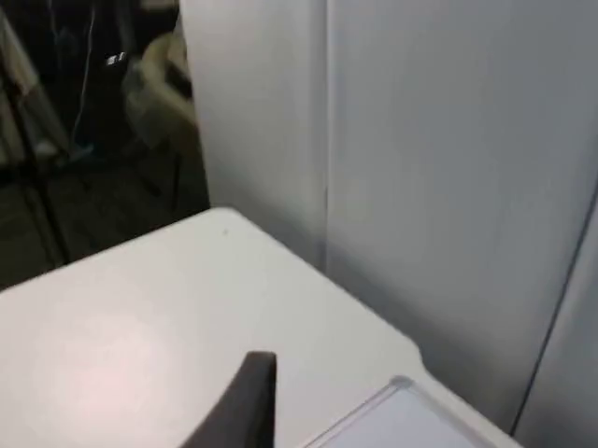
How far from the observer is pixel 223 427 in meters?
0.084

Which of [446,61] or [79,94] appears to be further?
[79,94]

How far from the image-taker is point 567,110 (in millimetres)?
541

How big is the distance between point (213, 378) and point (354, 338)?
204 millimetres

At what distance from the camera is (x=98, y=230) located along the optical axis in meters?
2.471

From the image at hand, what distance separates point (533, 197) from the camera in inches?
23.97

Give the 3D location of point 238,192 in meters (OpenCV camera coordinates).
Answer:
(-0.121, -0.098, 1.159)

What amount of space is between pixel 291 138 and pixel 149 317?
362mm

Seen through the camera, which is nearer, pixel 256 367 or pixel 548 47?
pixel 256 367

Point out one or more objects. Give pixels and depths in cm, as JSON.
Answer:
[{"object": "grey partition wall", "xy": [448, 168], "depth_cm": 68.8}]

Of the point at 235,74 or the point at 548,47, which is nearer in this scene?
the point at 548,47

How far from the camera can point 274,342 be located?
0.799 metres

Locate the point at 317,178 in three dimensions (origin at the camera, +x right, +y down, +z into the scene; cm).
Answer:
(3.1, -10.1, 92.1)

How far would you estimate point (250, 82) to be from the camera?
958 millimetres

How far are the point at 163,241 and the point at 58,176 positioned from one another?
204.8 centimetres

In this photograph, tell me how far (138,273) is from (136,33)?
2061mm

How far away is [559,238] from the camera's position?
1.973 feet

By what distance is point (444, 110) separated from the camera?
658 mm
